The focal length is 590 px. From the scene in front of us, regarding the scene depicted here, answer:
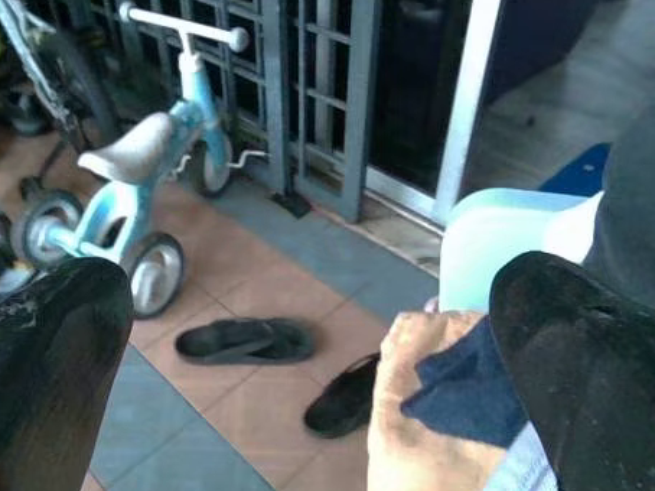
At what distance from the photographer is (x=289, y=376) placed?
41.19 inches

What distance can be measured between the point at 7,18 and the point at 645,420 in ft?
5.167

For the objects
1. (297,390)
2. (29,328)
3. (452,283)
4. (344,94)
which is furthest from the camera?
(344,94)

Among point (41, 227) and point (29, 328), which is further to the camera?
point (41, 227)

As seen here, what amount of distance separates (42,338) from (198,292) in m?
1.139

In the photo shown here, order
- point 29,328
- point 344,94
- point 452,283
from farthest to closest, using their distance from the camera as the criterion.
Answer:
point 344,94
point 452,283
point 29,328

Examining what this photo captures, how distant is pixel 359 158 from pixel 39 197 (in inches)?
25.84

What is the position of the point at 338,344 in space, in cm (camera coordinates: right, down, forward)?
(1.7, 18.5, 109.9)

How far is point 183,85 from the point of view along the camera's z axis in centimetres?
120.6

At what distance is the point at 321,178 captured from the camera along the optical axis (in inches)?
53.39

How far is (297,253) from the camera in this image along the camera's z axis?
1.263 meters

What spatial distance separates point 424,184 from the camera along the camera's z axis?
132.4 cm

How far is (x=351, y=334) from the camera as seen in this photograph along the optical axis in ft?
3.660

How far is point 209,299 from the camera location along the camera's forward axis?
116.7 cm

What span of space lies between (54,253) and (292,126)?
583mm

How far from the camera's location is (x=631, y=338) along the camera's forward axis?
0.236 ft

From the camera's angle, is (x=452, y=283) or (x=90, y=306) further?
(x=452, y=283)

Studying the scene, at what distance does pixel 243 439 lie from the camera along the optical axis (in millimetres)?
956

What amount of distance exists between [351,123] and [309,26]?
0.663ft

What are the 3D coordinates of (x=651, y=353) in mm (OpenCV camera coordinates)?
(37, 12, 69)

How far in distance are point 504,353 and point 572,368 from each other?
23mm

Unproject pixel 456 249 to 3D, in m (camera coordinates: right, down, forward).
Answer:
(0.090, 0.003, 0.421)

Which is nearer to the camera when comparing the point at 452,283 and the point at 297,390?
the point at 452,283
